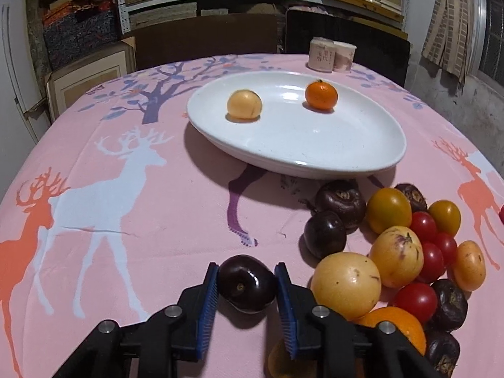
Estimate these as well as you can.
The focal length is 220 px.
Give your best guess for how wide the dark fruit at column 246, row 283 is. Answer in centimeters. Tell me briefly. I'd put it at 3.2 cm.
which of the white plate at column 357, row 138 and the tan round fruit at column 345, row 283 does the camera see from farther away
Tell me briefly. The white plate is the farther one.
If you measured straight from the white plate at column 357, row 138 to the small red tomato at column 415, row 297 with a ruler, what would you get in centimeters? Tell me briefly. Estimated: 19.6 cm.
